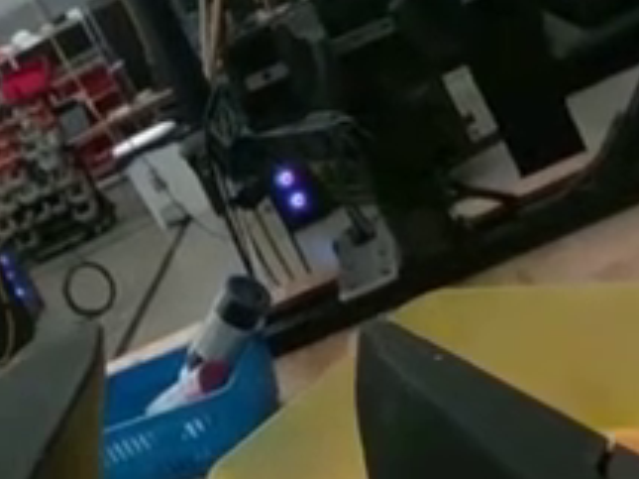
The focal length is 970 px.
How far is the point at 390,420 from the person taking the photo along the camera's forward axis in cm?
9.7

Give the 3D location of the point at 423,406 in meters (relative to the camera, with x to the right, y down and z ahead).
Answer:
(0.009, 0.015, 0.090)

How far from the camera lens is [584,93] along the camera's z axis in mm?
1120

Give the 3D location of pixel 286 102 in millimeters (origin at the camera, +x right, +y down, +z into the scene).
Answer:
(-23, -87, 616)

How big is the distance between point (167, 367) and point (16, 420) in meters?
0.670

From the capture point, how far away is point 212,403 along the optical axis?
62.4 centimetres

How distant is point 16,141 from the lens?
4825 millimetres

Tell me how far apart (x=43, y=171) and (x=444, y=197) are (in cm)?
439.1

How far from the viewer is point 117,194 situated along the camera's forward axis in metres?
5.162

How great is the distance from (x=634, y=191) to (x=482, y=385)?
2.326ft

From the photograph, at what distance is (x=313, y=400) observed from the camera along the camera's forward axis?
53.1 cm

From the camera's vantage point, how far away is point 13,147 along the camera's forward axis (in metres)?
4.821

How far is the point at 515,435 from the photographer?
0.267ft

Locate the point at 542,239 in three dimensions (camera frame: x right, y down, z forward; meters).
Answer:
(0.164, -0.001, 0.773)

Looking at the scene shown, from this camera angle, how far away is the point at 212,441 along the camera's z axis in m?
0.633

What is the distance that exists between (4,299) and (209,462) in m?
4.142
